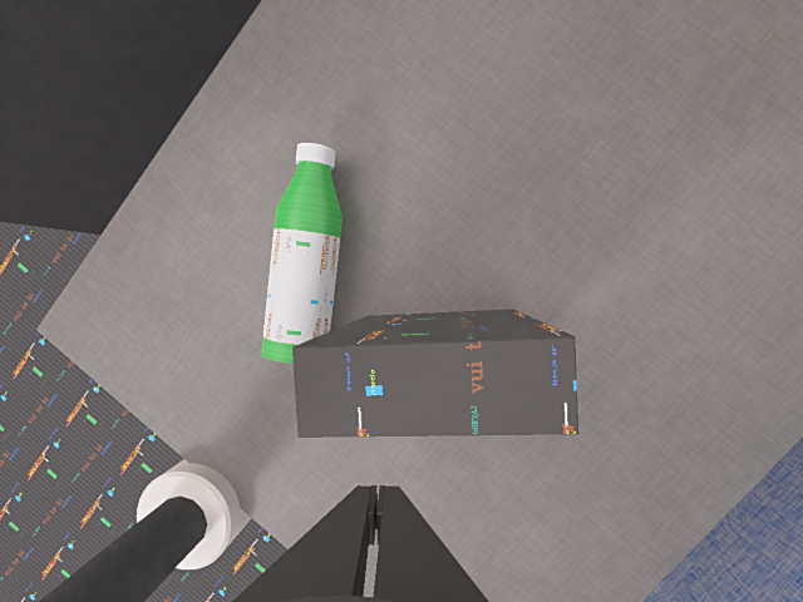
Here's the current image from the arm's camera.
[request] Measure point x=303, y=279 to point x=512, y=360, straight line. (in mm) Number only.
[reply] 188
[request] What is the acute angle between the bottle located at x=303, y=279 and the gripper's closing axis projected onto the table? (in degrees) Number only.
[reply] 83
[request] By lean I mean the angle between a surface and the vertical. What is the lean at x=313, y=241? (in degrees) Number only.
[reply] 60
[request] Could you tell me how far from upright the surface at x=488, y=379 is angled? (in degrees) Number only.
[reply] 90
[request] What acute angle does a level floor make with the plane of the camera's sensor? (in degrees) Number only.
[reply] 7
